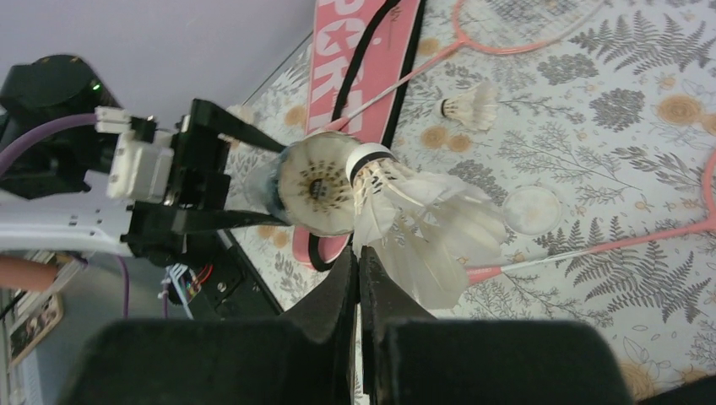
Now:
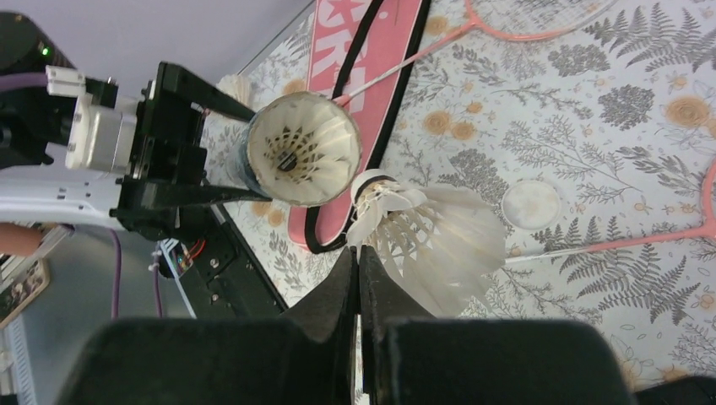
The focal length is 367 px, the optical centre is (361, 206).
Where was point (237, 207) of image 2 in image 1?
[243, 231]
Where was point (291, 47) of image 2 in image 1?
[291, 77]
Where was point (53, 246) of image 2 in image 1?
[67, 280]
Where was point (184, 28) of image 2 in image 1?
[190, 65]
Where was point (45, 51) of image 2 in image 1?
moved
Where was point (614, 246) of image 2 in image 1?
[618, 246]
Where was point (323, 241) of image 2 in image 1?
[327, 258]
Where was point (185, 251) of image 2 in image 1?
[193, 276]
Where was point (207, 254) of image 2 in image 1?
[214, 278]
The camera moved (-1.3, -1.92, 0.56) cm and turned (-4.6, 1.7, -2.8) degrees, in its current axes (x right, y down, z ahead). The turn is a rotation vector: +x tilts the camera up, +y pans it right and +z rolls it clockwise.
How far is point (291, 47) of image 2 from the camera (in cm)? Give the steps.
Same point in image 1: (291, 77)
Lens distortion: small
Corrected for the turn = (291, 77) rotated by (4.6, -1.7, 2.8) degrees = (285, 38)
Disparity in y = 38 - 47 = -9 px, too small to triangulate
Depth: about 69.6 cm
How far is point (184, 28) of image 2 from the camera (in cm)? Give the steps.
Same point in image 1: (190, 65)
Lens distortion: small
Corrected for the turn = (190, 65) rotated by (4.6, -1.7, 2.8) degrees = (178, 19)
Disparity in y = 19 - 28 = -9 px, too small to triangulate
Depth: about 68.8 cm
